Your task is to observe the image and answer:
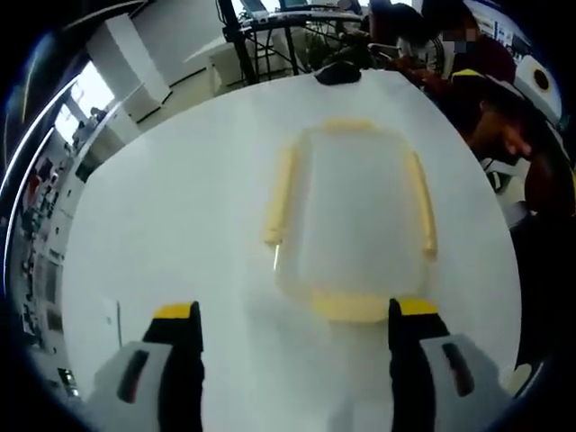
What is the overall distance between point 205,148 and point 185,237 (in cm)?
15.3

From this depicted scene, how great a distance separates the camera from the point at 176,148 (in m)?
0.30

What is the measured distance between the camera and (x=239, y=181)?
0.736 feet

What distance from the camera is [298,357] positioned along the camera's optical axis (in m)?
0.13

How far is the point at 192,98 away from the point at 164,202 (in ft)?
9.74

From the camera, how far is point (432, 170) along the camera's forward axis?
0.592 ft

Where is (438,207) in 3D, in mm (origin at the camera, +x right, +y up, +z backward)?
(160, 9, -161)

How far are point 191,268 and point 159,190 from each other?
0.16 meters

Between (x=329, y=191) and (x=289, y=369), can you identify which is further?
(x=329, y=191)

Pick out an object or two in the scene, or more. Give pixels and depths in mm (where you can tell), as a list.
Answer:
- clear storage box (353, 211)
- white table (171, 207): 233 mm

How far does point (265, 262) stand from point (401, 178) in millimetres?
170

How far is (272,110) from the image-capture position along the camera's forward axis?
0.28 metres

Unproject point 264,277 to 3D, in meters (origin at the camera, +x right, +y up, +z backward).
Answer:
(-0.025, -0.057, -0.168)

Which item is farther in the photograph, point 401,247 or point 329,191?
point 329,191

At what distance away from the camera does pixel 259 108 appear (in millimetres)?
294

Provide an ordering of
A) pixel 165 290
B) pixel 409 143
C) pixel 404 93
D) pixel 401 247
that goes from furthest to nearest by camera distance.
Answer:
pixel 404 93, pixel 409 143, pixel 165 290, pixel 401 247

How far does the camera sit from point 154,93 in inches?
92.59

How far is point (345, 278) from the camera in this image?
0.502 ft
